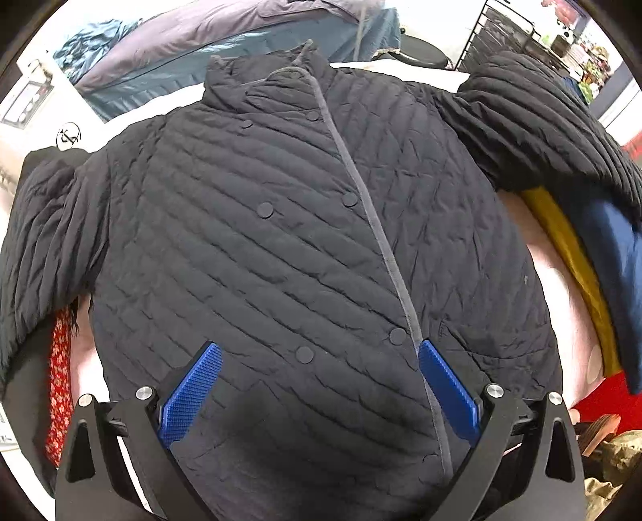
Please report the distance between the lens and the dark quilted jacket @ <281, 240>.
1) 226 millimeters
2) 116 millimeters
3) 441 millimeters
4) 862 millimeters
1

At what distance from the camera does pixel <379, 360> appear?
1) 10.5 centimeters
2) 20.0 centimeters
2

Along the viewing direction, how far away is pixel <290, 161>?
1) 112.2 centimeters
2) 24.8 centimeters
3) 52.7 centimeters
2

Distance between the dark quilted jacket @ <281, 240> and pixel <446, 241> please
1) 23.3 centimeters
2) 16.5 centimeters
2

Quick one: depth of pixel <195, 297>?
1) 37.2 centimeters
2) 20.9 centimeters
2

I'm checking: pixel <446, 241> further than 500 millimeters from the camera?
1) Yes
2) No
2

